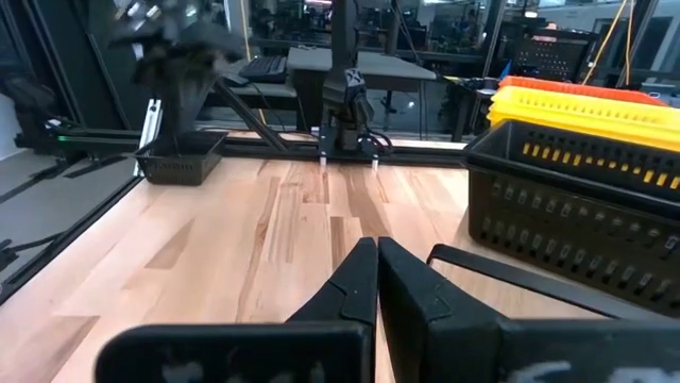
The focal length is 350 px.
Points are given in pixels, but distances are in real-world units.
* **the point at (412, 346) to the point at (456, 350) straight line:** 0.8 inches
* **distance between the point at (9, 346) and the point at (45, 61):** 117.1 inches
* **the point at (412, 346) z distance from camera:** 2.7 inches
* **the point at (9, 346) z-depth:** 11.5 inches
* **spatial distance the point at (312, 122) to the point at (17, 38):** 95.5 inches
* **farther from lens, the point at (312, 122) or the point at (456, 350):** the point at (312, 122)
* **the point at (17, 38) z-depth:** 87.3 inches
